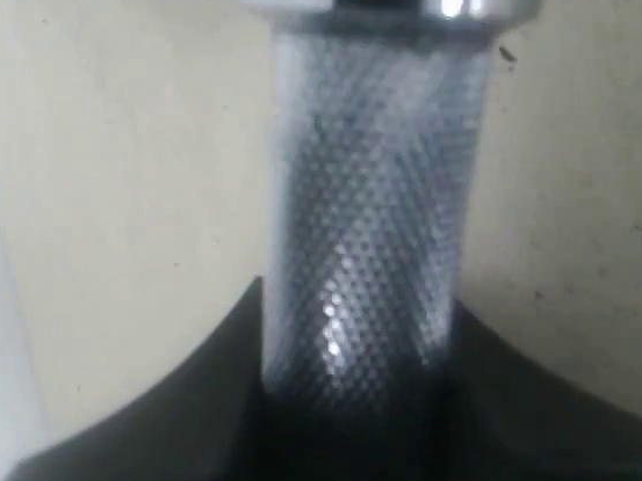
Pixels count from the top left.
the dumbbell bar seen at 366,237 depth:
0.076 m
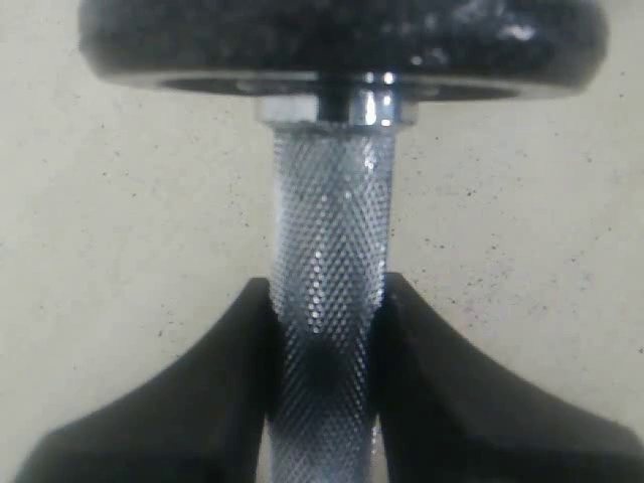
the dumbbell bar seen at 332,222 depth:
0.097 m
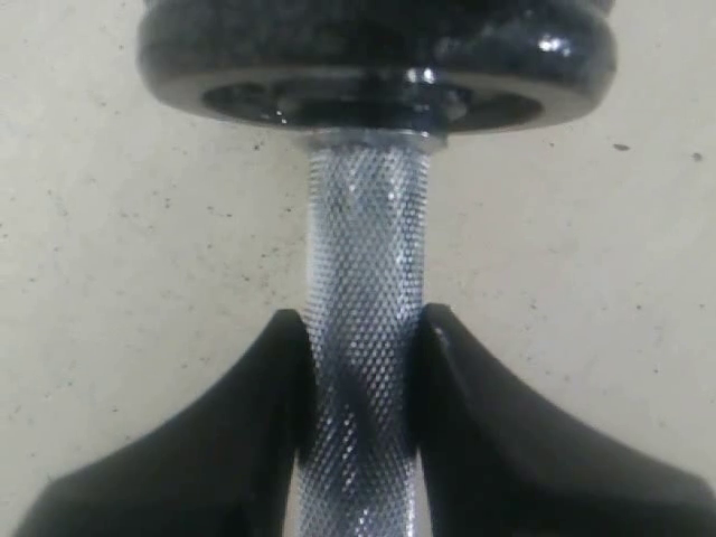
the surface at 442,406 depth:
0.095 m
